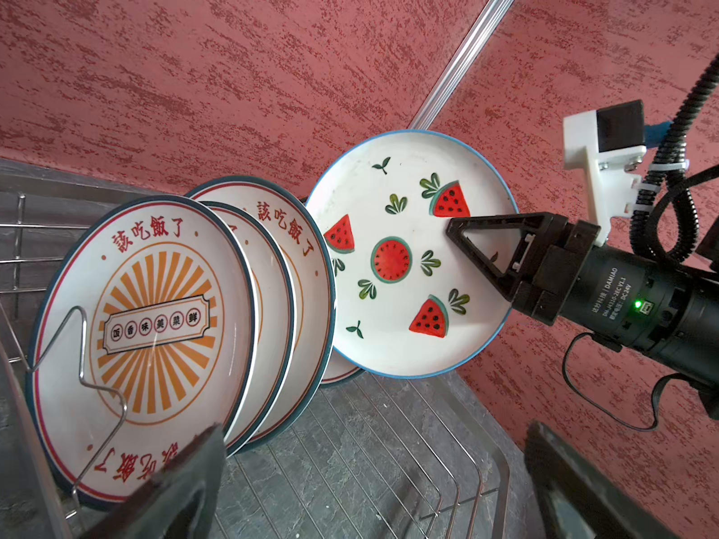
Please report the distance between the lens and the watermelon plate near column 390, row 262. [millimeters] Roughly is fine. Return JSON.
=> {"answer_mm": 277}
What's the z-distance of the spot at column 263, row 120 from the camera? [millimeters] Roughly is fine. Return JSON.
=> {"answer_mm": 548}
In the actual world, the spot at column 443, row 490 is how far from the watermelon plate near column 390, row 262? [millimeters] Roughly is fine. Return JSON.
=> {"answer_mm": 305}
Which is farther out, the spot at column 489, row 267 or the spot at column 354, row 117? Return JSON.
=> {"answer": "spot at column 354, row 117"}
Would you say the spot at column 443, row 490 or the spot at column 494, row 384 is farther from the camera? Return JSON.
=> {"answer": "spot at column 494, row 384"}
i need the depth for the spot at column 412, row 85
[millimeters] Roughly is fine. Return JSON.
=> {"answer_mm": 698}
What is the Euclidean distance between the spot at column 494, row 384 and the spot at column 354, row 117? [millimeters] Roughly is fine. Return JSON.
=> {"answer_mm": 642}
